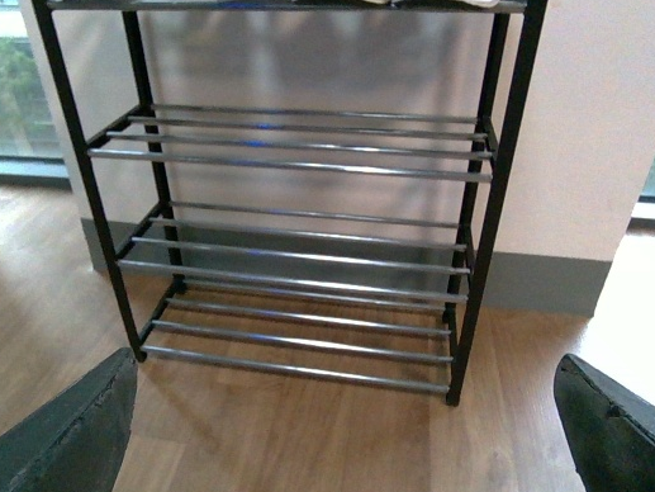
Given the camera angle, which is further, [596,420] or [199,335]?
[199,335]

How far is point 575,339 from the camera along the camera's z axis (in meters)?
0.841

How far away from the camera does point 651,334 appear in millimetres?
857

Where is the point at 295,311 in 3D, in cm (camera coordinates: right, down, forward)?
(-5.7, 11.7, 90.3)

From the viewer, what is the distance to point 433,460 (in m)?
0.647

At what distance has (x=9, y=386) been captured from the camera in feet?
2.416

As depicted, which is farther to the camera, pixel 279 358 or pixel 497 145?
pixel 279 358

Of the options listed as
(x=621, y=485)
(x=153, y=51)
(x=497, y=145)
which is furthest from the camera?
(x=153, y=51)

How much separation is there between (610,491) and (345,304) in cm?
83.9

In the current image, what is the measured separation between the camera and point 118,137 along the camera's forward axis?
67.3 centimetres

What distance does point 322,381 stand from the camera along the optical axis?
2.489 feet

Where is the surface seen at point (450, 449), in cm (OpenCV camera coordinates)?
(16.1, 26.7, 66.2)

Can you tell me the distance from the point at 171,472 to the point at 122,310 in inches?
10.51

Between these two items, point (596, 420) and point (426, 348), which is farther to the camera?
point (426, 348)

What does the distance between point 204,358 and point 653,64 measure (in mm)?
731

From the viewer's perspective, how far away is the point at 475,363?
79.3 cm

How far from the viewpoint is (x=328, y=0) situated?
1.467ft

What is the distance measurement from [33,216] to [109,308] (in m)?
0.474

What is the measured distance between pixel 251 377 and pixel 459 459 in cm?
31.6

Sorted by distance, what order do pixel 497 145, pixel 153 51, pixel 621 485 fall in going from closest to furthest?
pixel 621 485 → pixel 497 145 → pixel 153 51

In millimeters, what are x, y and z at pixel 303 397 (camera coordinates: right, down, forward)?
(-35, 221, 732)

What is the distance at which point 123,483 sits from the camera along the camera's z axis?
613 millimetres

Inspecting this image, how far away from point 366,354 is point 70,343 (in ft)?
1.612
